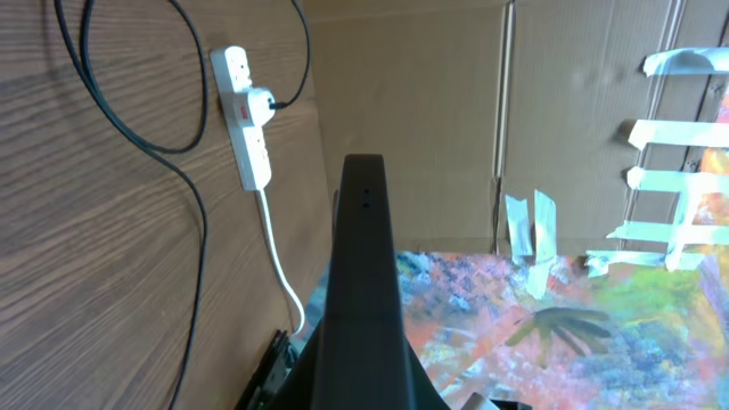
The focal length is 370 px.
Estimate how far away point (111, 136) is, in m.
0.344
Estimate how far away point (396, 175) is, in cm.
96.2
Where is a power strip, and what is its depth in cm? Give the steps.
Position in the image: (246, 101)
Opposite edges: (233, 46), (268, 183)
Size in the image = √((268 - 233)² + (183 - 46)²) = 141 px
Real size ≈ 20.6 cm
Depth = focal length × real size / size in the image = 370 × 20.6 / 141 = 54.1 cm
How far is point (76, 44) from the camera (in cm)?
31.2
